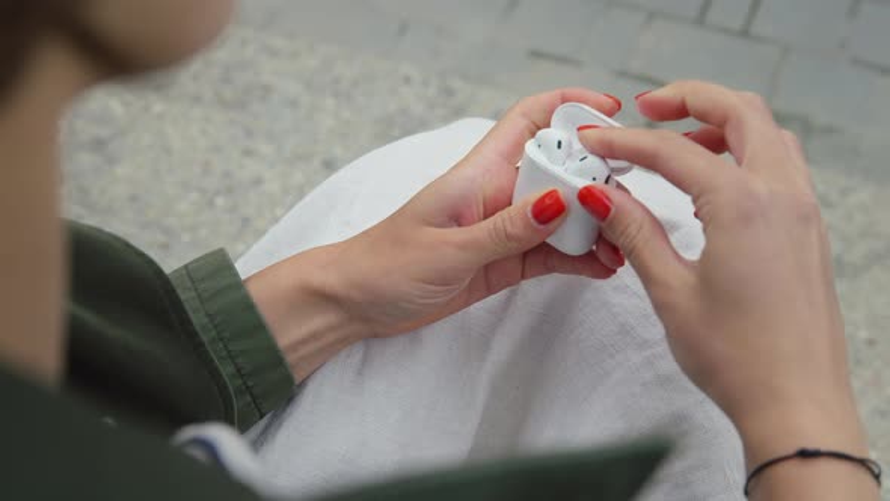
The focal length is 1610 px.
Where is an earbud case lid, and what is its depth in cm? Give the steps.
Location: (587, 118)
Endpoints: (560, 106), (632, 168)
Apparent span = sqrt((632 - 560)^2 + (168 - 106)^2) = 95 px
Real span: about 4.2 cm
Distance from the camera = focal length * real span / apparent span = 1610 * 4.2 / 95 = 71.2 cm
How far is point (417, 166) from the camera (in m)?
0.779
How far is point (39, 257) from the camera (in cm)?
45.9
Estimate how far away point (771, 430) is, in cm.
61.2
